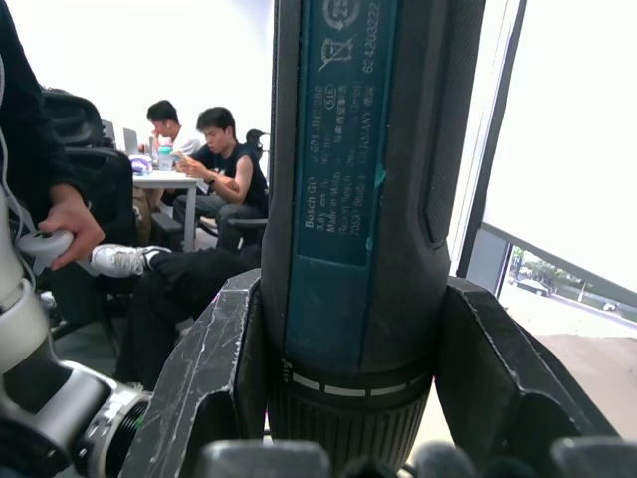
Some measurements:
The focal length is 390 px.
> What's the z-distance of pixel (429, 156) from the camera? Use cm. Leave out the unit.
6.4
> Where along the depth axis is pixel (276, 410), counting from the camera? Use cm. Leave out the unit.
8.4
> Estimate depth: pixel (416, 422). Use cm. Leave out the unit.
8.4
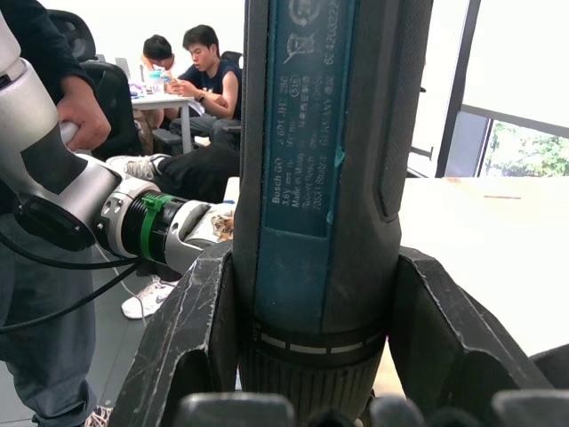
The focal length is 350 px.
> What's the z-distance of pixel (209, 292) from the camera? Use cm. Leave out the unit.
6.7
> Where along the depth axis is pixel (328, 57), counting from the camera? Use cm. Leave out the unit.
5.9
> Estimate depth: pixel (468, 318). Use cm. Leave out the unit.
6.1
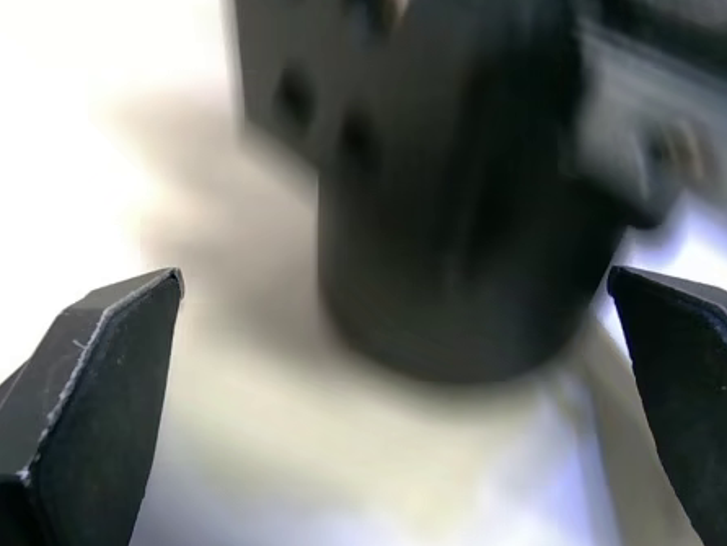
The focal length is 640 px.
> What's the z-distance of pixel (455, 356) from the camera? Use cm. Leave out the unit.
9.6
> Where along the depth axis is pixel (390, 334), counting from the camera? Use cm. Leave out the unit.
9.7
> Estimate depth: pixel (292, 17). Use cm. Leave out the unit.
6.6
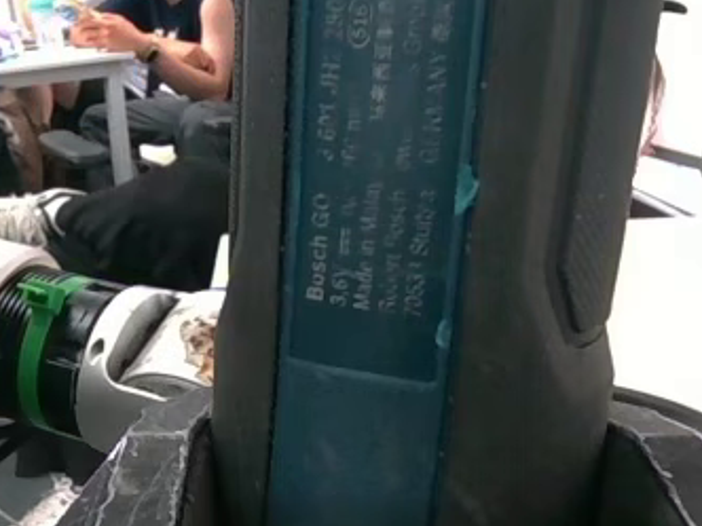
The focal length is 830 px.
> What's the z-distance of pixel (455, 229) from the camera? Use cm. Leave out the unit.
6.3
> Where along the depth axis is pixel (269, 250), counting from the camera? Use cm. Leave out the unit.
6.7
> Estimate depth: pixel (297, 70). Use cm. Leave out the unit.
6.5
